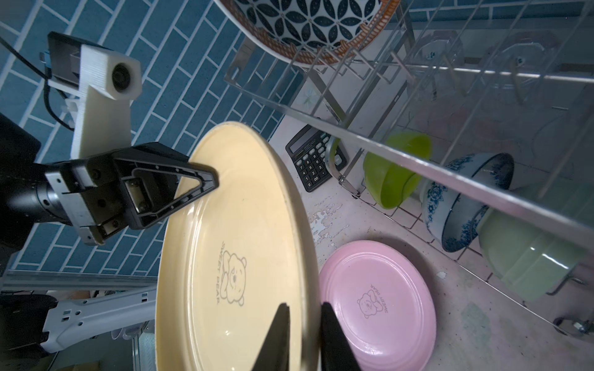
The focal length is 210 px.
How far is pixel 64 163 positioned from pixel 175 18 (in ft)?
1.635

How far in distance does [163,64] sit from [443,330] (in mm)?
743

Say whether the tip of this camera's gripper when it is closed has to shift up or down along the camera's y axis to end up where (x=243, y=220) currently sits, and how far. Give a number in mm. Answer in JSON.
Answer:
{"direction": "up", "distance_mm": 32}

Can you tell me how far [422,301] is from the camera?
30.8 cm

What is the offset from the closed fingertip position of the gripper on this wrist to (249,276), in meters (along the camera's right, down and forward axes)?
(-0.034, 0.001, 0.045)

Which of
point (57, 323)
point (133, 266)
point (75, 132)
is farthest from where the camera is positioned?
point (133, 266)

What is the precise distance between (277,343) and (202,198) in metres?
0.159

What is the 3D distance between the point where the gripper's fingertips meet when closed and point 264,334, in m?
0.042

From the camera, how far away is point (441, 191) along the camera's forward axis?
0.744 feet

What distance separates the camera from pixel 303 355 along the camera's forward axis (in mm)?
69

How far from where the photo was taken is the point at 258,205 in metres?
0.140

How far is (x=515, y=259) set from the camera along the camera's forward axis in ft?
0.612

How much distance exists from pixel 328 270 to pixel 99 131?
14.91 inches

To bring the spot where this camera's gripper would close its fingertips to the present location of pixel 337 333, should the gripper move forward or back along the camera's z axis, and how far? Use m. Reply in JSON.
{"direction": "back", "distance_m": 0.020}

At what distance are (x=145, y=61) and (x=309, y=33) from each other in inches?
19.68

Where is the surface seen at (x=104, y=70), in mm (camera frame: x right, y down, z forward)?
(-140, -83, 148)

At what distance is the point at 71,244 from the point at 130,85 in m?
0.642

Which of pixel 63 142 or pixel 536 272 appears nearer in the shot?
pixel 536 272

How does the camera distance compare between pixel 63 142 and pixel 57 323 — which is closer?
pixel 57 323

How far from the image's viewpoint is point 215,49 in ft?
1.797

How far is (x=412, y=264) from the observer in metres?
0.322

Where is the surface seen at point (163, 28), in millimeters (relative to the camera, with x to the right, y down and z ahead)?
(-315, -352, 473)

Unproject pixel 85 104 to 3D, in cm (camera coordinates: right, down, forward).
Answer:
(-16.1, -6.3, 15.6)

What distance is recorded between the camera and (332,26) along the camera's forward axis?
0.184 m

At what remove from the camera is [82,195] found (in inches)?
5.83

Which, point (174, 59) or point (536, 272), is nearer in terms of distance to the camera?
point (536, 272)

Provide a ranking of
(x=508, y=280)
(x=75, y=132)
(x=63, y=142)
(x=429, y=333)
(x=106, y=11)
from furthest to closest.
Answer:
(x=63, y=142) → (x=106, y=11) → (x=429, y=333) → (x=508, y=280) → (x=75, y=132)
